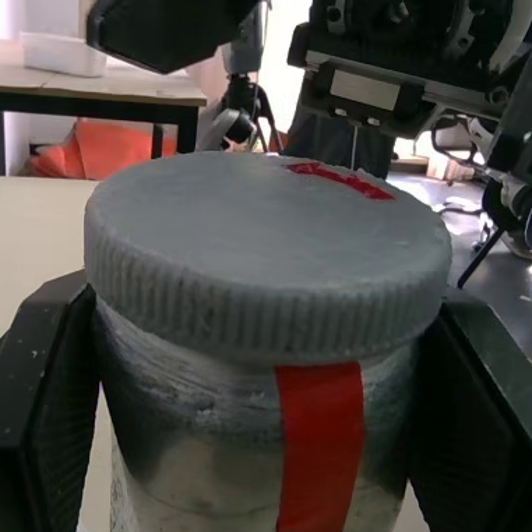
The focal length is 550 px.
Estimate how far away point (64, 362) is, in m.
0.071
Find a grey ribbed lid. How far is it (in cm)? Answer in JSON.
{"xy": [282, 261], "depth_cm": 6.4}
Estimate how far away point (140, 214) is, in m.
0.073
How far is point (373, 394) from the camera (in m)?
0.066
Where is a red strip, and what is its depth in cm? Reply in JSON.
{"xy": [323, 426], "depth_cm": 6.5}
